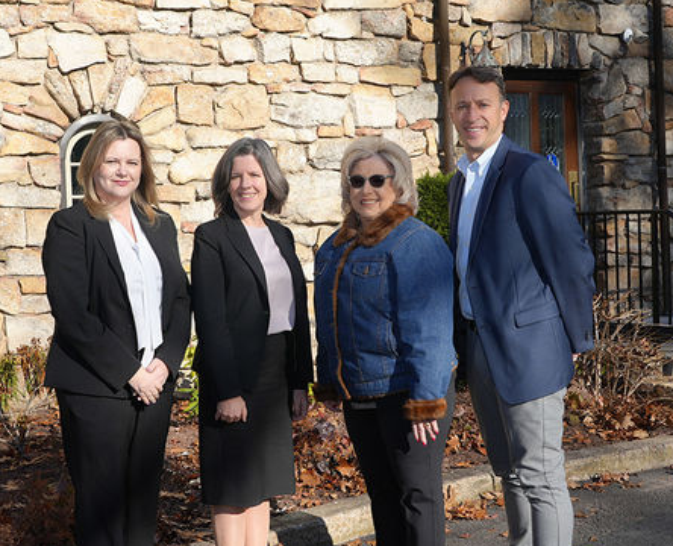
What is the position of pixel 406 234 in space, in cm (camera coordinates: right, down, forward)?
(25, -14, 392)

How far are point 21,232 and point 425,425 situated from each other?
4.80 meters

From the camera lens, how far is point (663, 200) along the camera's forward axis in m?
10.8

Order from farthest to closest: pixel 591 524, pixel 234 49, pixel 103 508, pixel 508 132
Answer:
pixel 508 132, pixel 234 49, pixel 591 524, pixel 103 508

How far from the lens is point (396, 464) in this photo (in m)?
3.93

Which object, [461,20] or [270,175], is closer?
[270,175]

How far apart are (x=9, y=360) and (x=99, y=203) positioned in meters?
4.03

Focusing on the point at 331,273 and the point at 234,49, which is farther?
the point at 234,49

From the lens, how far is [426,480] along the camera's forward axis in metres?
3.91

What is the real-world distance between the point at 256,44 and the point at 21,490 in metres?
4.39

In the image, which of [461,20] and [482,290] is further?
[461,20]

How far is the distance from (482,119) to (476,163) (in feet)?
0.56

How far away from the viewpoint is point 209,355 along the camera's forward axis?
13.3 ft

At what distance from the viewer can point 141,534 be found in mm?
4027

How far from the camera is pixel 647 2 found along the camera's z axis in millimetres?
10816

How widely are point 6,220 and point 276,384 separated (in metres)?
4.23

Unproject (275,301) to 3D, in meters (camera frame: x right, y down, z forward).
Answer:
(-0.23, 0.11, 4.19)

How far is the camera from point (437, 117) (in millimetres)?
9677

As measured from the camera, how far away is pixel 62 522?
15.4 ft

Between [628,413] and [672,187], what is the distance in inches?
166

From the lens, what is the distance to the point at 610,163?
35.2ft

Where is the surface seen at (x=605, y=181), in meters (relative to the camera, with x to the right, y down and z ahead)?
(2.60, -0.89, 10.74)

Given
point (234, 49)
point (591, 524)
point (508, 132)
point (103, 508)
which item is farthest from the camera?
point (508, 132)
